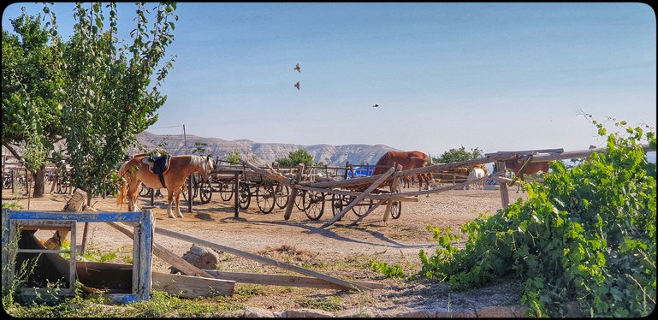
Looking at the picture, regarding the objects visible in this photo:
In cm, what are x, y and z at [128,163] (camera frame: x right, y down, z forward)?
(-526, 10, 1514)

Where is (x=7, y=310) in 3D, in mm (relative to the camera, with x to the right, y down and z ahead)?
(-3114, 1454, 5574)

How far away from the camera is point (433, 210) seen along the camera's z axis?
19.3 m

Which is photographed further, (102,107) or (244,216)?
(244,216)

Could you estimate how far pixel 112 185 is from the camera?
6949 mm

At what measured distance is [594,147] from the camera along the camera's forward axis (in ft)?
33.5

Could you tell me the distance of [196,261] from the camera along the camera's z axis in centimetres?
806

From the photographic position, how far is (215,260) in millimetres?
8211

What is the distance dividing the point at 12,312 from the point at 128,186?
1064 centimetres

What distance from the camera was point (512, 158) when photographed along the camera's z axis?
41.2 feet

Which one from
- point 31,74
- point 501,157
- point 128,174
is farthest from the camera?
point 31,74

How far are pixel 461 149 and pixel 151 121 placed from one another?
36016mm

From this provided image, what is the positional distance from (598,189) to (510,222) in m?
1.13

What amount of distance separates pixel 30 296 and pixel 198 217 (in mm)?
11266

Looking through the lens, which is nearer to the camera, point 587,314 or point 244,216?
point 587,314

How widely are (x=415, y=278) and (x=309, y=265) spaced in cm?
221

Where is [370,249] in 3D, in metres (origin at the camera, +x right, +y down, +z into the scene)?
(0.84, 1.79, 11.51)

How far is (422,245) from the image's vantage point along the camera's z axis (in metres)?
12.4

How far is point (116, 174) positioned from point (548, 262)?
5.14 metres

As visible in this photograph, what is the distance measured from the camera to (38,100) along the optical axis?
51.5ft

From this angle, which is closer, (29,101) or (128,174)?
(29,101)

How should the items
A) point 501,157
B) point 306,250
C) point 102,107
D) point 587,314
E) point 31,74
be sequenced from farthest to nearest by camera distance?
point 31,74 > point 501,157 > point 306,250 > point 102,107 > point 587,314

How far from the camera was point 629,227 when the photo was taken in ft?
19.3
